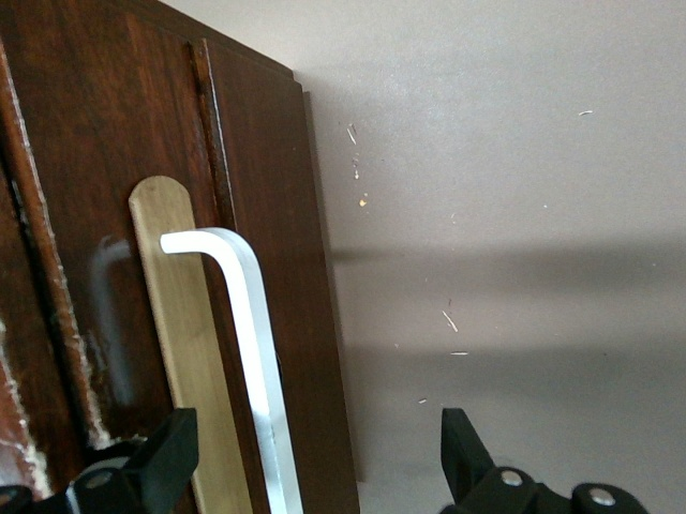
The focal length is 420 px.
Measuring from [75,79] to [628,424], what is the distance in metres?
0.33

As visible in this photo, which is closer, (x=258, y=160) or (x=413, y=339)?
(x=258, y=160)

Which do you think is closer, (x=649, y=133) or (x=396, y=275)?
(x=649, y=133)

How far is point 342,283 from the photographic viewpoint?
0.991ft

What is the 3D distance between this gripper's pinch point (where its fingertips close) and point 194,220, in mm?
95

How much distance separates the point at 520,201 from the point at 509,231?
0.76 inches

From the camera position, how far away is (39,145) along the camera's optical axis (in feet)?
0.37

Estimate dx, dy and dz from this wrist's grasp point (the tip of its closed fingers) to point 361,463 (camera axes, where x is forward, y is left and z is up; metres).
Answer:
(0.166, -0.023, -0.099)

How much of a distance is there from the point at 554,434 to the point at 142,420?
0.26 metres

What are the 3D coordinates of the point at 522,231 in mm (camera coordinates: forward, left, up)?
(256, -109, 18)

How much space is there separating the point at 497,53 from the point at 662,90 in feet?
0.29

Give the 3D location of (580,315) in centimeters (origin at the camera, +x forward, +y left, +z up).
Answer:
(25.5, -14.5, -3.3)

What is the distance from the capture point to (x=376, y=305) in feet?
0.97

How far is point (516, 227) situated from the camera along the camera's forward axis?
25.6cm

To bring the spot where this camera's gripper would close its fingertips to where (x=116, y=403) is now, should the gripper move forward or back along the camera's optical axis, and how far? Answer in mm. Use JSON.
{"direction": "back", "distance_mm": 34}

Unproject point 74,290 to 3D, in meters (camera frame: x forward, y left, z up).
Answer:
(0.120, 0.079, -0.008)

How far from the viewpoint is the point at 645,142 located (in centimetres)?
22.6

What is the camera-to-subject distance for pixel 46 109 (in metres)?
0.12

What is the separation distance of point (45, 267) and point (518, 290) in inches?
9.64

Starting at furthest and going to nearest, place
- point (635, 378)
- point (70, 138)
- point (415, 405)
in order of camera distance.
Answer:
point (415, 405) → point (635, 378) → point (70, 138)

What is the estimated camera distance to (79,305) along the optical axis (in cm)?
12.2

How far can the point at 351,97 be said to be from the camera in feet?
0.89

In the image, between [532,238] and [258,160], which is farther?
[532,238]

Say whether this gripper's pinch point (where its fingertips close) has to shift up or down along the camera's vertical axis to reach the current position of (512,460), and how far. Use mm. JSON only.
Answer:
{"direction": "down", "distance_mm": 78}

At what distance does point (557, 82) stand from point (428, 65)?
0.07 m

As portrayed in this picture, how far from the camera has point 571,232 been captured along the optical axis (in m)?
0.25

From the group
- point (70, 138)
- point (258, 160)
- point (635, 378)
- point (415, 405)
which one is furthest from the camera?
point (415, 405)
